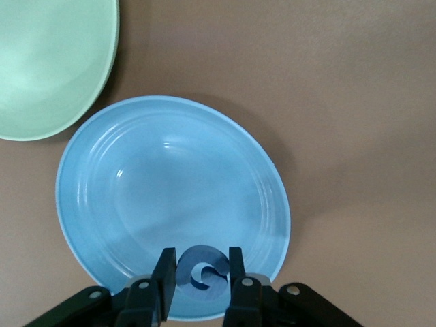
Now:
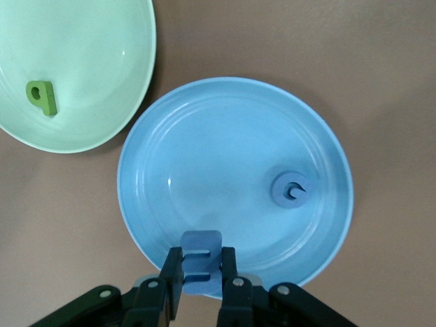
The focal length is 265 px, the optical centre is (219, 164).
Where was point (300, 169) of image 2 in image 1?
[245, 201]
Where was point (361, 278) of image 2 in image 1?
hidden
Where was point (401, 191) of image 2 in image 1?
[337, 239]
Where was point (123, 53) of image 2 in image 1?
[84, 44]
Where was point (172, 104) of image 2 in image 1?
[126, 112]
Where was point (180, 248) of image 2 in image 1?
on the gripper
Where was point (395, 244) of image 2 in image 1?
[322, 285]
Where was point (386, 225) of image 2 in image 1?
[317, 267]
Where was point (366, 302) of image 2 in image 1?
out of view
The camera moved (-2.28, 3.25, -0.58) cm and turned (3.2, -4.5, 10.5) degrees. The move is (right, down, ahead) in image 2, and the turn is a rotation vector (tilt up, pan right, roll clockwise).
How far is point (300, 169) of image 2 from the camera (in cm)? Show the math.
In image 1: (245, 201)
Lens distortion: small
With the camera's turn undone = (245, 201) rotated by (-3.2, 4.5, -10.5) degrees = (274, 209)
Parallax in y = 209 - 169 = 40 px
Pixels from centre = 209 - 164 = 45 px
Depth = (focal length × move down - pixels from centre × move ahead) / parallax = (265 × 3.25 - 45 × (-0.58)) / 40 = (861.25 - (-26.1)) / 40 = 887.35 / 40 = 22.2 cm
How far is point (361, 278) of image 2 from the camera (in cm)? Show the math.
In image 1: hidden, so can't triangulate
Depth by eye ≈ 24.3 cm
